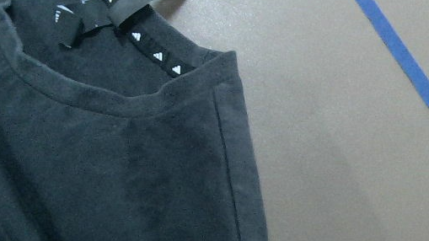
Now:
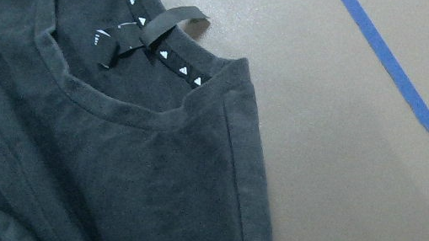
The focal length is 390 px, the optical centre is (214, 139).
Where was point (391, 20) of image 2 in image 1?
[407, 15]
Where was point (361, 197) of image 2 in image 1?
[376, 217]
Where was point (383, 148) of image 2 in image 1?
[401, 160]
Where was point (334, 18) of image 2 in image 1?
[342, 12]
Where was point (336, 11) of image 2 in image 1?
[345, 5]
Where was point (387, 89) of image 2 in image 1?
[404, 92]
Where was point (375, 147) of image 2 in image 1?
[392, 159]
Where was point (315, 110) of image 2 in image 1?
[322, 116]
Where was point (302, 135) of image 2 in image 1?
[307, 144]
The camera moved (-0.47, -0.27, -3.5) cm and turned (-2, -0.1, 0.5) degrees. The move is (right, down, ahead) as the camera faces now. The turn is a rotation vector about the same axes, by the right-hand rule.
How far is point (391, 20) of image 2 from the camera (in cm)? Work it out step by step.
Match in image 1: (407, 15)
Lens distortion: small
With the camera's turn undone = (407, 15) rotated by (2, 0.1, -0.5) degrees = (409, -2)
Shift in y = -2 - 20 = -22 px
Pixels from centre = -2 - 139 = -141 px
Depth = (focal length × move down - pixels from centre × move ahead) / shift = (390 × (-0.27) - (-141) × (-3.5)) / (-22) = (-105.3 - 493.5) / (-22) = -598.8 / (-22) = 27.2 cm
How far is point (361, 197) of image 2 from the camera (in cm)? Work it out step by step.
Match in image 1: (376, 217)
Lens distortion: small
With the camera's turn undone = (376, 217) rotated by (2, 0.1, -0.5) degrees = (376, 202)
Shift in x = 376 - 361 = 15 px
Pixels from centre = 376 - 214 = 162 px
Depth = (focal length × move right - pixels from centre × move ahead) / shift = (390 × (-0.47) - 162 × (-3.5)) / 15 = (-183.3 - (-567)) / 15 = 383.7 / 15 = 25.6 cm
